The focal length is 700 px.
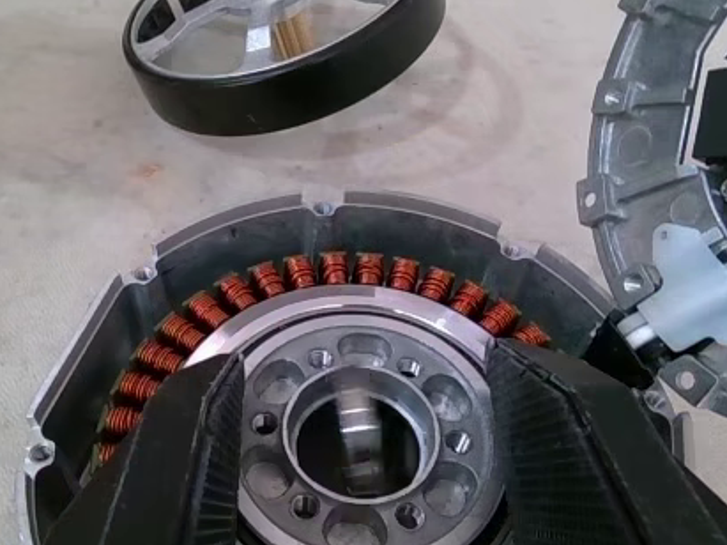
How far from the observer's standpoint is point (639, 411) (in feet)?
0.27

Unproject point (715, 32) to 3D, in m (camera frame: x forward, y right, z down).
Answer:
(0.110, 0.052, -0.036)

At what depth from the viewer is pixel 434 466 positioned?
0.10 metres

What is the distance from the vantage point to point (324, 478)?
0.11 metres

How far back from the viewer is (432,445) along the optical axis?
0.10m

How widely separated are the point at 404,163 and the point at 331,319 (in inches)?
3.10

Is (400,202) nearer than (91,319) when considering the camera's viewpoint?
No

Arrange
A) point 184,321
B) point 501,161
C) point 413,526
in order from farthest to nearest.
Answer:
1. point 501,161
2. point 184,321
3. point 413,526

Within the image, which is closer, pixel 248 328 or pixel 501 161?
pixel 248 328

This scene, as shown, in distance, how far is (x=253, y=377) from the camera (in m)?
0.11

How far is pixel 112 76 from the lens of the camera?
0.20 meters

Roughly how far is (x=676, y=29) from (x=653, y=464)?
2.88 inches

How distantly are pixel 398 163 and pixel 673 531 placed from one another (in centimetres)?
13.2

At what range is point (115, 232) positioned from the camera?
160mm

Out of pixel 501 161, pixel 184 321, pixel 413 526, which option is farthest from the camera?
pixel 501 161

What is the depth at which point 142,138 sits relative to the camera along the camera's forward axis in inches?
7.19

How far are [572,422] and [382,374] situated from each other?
41 mm

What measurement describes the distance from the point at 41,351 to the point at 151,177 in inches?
2.19

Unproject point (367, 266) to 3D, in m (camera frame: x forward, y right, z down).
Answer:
(0.123, 0.000, -0.001)

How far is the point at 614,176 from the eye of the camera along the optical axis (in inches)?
4.62

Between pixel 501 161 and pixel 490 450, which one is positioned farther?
pixel 501 161

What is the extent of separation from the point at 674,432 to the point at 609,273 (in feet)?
0.09

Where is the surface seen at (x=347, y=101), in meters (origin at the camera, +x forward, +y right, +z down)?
(0.165, -0.004, -0.039)
